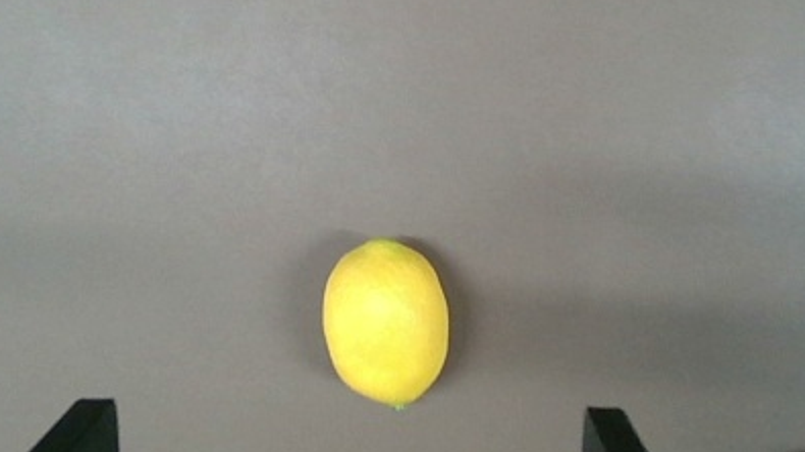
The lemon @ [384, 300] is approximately six centimetres in width.
